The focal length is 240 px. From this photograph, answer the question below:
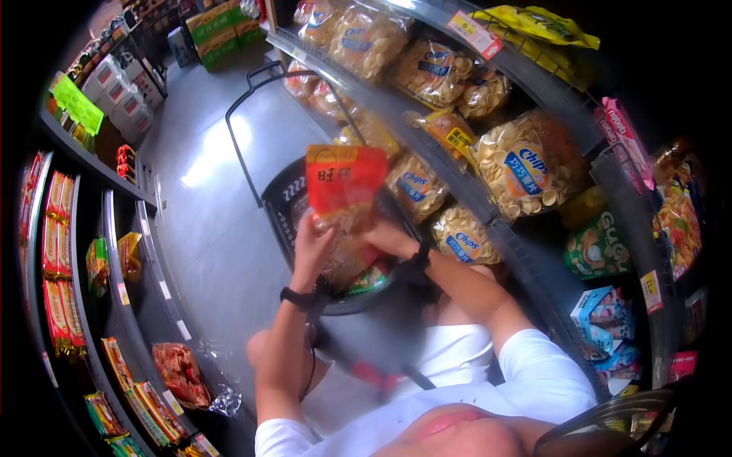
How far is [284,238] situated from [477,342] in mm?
571

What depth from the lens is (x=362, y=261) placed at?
0.79 meters

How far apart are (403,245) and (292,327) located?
0.26m

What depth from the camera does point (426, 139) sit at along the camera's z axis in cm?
56.7

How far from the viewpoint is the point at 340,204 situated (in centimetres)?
45.8

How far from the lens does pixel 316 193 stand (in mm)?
426

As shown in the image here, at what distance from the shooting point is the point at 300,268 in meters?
0.41

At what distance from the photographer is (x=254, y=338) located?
0.42 metres

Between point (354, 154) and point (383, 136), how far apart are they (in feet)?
1.27

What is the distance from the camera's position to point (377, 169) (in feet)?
1.51

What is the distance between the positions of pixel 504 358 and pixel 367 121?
83.0 centimetres

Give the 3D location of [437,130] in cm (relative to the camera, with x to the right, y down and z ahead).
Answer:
(15.2, -25.8, 54.4)

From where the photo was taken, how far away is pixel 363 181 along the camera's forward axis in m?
0.46

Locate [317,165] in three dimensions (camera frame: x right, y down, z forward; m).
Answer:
(-0.109, -0.120, 0.404)

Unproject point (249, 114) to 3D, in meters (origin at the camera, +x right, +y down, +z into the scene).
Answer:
(-0.789, -0.723, 1.159)

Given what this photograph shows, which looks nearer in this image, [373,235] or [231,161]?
[373,235]

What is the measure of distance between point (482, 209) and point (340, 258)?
0.46 m

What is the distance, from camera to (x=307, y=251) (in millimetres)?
423

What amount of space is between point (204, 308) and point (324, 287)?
0.69 metres
